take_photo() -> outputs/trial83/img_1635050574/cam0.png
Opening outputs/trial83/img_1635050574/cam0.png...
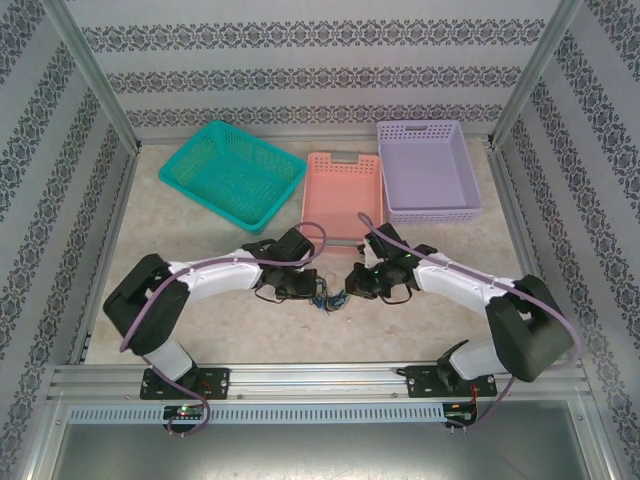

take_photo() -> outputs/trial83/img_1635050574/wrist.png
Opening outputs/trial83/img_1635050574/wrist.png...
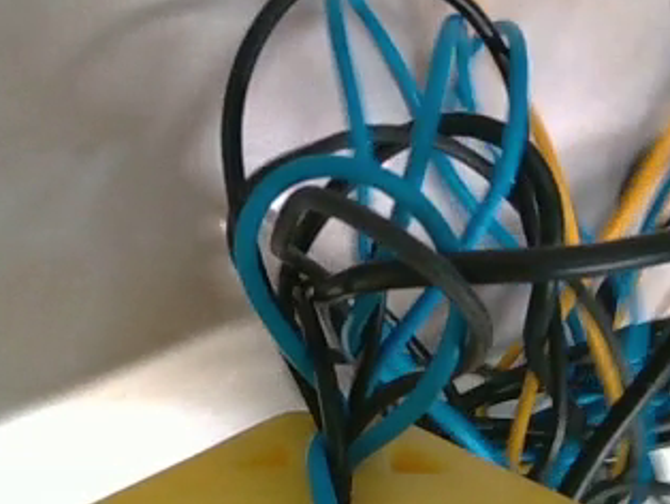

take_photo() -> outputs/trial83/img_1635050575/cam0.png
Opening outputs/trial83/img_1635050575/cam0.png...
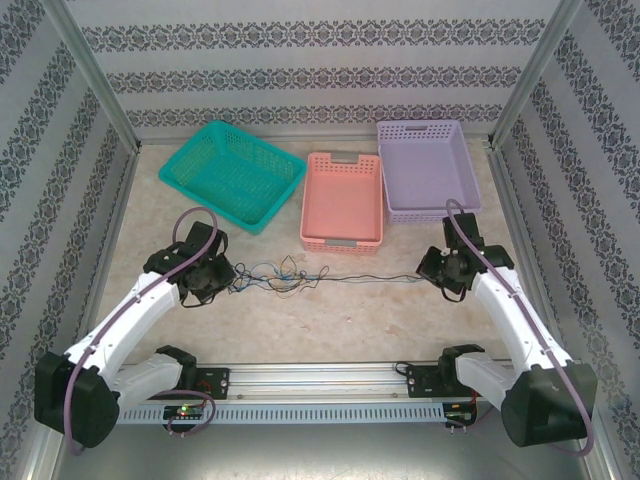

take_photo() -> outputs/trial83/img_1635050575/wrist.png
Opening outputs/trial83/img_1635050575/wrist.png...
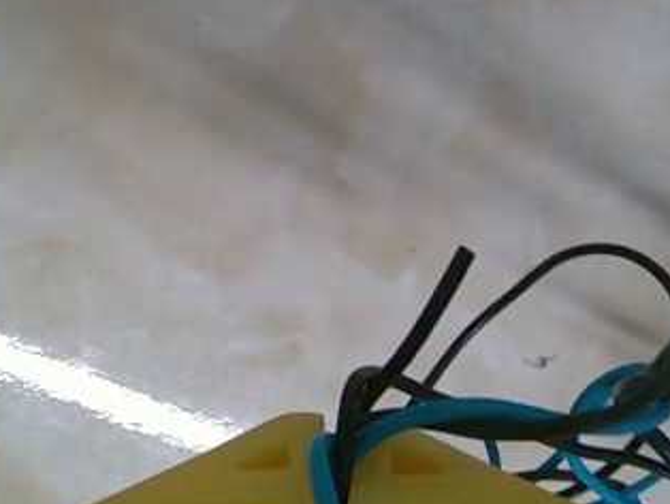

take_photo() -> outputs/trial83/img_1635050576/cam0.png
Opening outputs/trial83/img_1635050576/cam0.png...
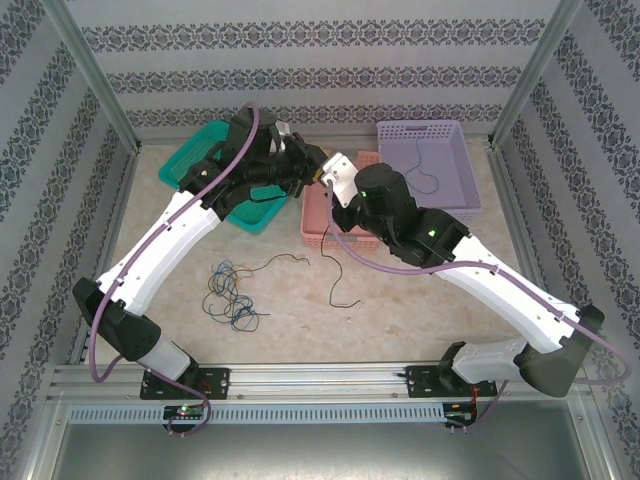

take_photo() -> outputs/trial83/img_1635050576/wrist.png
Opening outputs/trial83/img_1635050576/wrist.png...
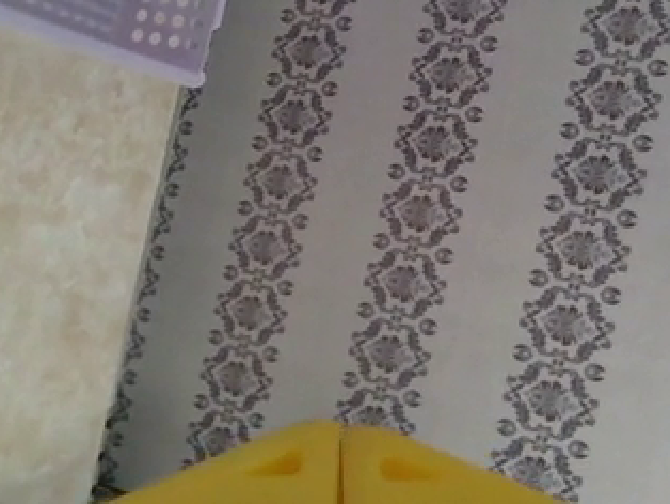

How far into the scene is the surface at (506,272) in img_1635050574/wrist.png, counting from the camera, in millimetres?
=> 69
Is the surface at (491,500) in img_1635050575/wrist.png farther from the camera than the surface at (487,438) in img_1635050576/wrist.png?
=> No
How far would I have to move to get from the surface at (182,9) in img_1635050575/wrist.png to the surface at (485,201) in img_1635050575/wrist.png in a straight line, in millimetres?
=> 82
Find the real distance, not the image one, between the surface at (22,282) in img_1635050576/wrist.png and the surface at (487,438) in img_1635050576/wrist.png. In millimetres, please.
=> 371
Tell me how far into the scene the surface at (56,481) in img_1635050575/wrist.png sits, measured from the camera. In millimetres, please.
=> 188
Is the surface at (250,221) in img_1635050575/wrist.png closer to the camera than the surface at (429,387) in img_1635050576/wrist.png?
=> Yes
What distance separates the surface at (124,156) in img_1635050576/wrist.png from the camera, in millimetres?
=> 652
